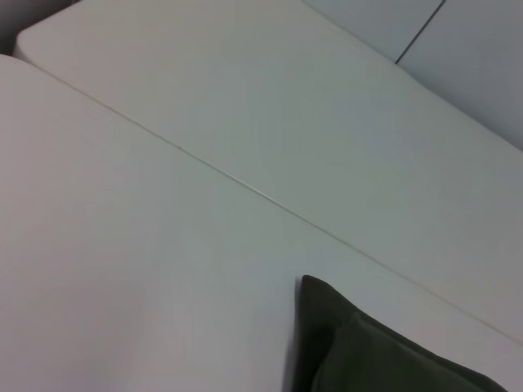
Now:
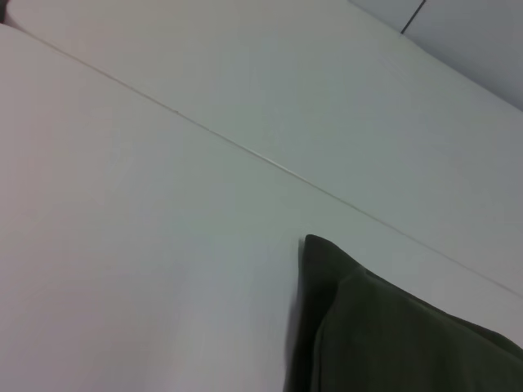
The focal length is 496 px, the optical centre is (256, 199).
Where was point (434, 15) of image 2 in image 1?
[428, 48]
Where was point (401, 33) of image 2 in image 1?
[395, 64]
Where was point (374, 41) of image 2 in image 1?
[370, 71]
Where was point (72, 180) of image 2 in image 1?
[77, 219]
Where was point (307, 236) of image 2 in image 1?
[304, 276]
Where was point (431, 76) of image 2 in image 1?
[424, 107]
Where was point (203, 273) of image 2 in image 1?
[203, 315]
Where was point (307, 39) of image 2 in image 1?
[305, 70]
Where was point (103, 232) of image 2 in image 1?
[107, 273]
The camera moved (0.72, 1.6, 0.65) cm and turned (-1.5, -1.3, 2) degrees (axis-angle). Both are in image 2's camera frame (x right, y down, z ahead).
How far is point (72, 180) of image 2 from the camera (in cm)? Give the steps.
In image 1: (77, 219)
Lens distortion: small
With the camera's turn undone = (77, 219) rotated by (1.5, 1.3, -2) degrees = (90, 212)
Shift in y = 212 − 180 = 32 px
Pixels from centre = 212 − 199 = 13 px
Depth = (focal length × move down − pixels from centre × move ahead) ÷ shift = (496 × 1.6 − 13 × 0.65) ÷ 32 = (793.6 − 8.45) ÷ 32 = 785.15 ÷ 32 = 24.5 cm
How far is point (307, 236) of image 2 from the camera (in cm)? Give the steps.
In image 1: (304, 276)
Lens distortion: small
With the camera's turn undone = (304, 276) rotated by (1.5, 1.3, -2) degrees = (318, 261)
Shift in y = 261 − 236 = 25 px
Pixels from centre = 261 − 199 = 62 px
Depth = (focal length × move down − pixels from centre × move ahead) ÷ shift = (496 × 1.6 − 62 × 0.65) ÷ 25 = (793.6 − 40.3) ÷ 25 = 753.3 ÷ 25 = 30.1 cm
